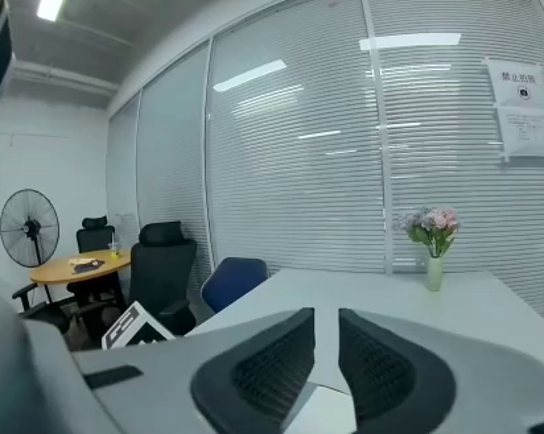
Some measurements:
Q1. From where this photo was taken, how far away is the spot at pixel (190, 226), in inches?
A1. approx. 56.4 in

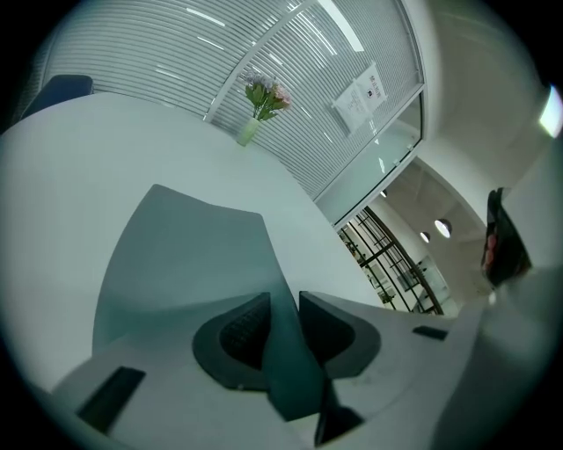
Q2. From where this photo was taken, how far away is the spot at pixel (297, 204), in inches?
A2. approx. 15.7 in

